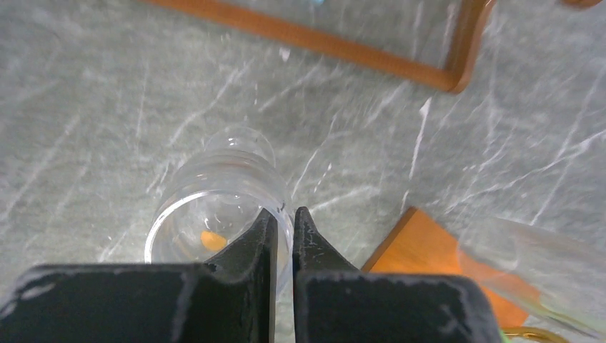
How distant is the surface at (163,48) from the surface at (467,147)?
Options: 717 millimeters | 369 millimeters
369 millimeters
Estimate depth: the surface at (467,147).
Options: 227 millimeters | 1074 millimeters | 380 millimeters | 639 millimeters
380 millimeters
how far away is the surface at (163,48) from the camera in this shot
Options: 322 millimeters | 174 millimeters
322 millimeters
